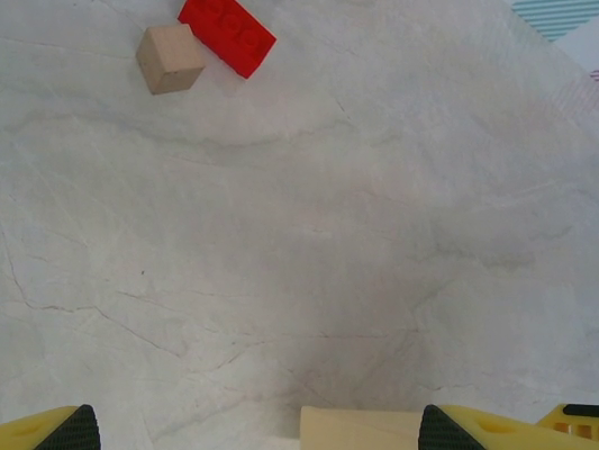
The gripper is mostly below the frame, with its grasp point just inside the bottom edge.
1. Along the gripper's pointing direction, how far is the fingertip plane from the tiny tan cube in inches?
9.1
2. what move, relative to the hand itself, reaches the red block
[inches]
0.9 to the left; 3.4 up; 10.9 forward
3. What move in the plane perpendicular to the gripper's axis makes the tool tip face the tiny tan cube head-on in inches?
2.1 to the left; 2.7 up
